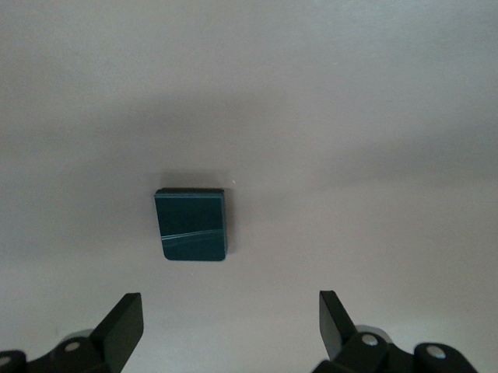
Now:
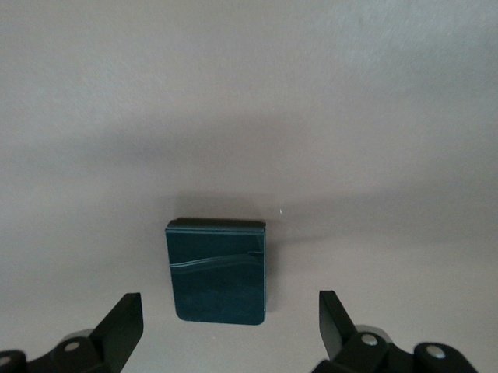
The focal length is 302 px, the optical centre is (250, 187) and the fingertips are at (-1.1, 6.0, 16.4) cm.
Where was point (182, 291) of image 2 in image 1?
[167, 238]
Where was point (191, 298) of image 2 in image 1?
[174, 243]
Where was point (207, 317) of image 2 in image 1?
[187, 257]
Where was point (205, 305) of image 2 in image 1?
[184, 247]
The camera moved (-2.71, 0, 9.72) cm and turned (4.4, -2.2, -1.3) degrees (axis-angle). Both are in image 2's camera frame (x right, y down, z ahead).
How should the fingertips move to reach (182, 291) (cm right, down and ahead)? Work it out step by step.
Same point in image 1: (167, 238)
Lens distortion: small
Corrected for the turn = (167, 238) rotated by (-4.4, 2.2, 1.3) degrees = (177, 260)
Shift in y = 260 - 291 = -31 px
Pixels from centre = 260 - 187 = 73 px
Depth = (focal length * move down - pixels from centre * move ahead) / shift = (302 * 0 - 73 * 9.72) / (-31) = (0 - 709.56) / (-31) = -709.56 / (-31) = 22.9 cm
Right of the camera = (x - centre x) * depth / focal length = (182 - 250) * 22.9 / 302 = -5.2 cm
Down from the camera = (y - centre y) * depth / focal length = (291 - 187) * 22.9 / 302 = 7.9 cm
Offset = (right, down, depth) - fingertips = (-5.2, 7.9, 22.9) - (-1.1, 6.0, 16.4) = (-4.1, 1.9, 6.5) cm
Between the fingers? no
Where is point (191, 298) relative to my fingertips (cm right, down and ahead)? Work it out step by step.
Same point in image 1: (174, 243)
Lens distortion: small
Corrected for the turn = (174, 243) rotated by (-4.4, 2.2, 1.3) degrees = (184, 265)
Shift in y = 265 - 298 = -33 px
Pixels from centre = 265 - 187 = 78 px
Depth = (focal length * move down - pixels from centre * move ahead) / shift = (302 * 0 - 78 * 9.72) / (-33) = (0 - 758.16) / (-33) = -758.16 / (-33) = 23.0 cm
Right of the camera = (x - centre x) * depth / focal length = (191 - 250) * 23.0 / 302 = -4.5 cm
Down from the camera = (y - centre y) * depth / focal length = (298 - 187) * 23.0 / 302 = 8.5 cm
Offset = (right, down, depth) - fingertips = (-4.5, 8.5, 23.0) - (-1.1, 6.0, 16.4) = (-3.4, 2.5, 6.6) cm
Between the fingers? no
